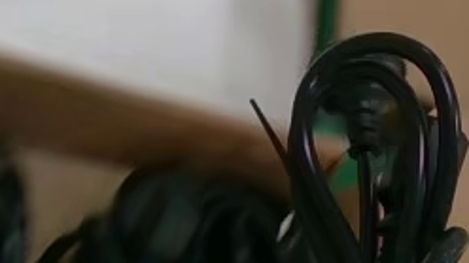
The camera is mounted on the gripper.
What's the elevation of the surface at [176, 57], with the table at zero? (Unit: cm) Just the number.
0.0
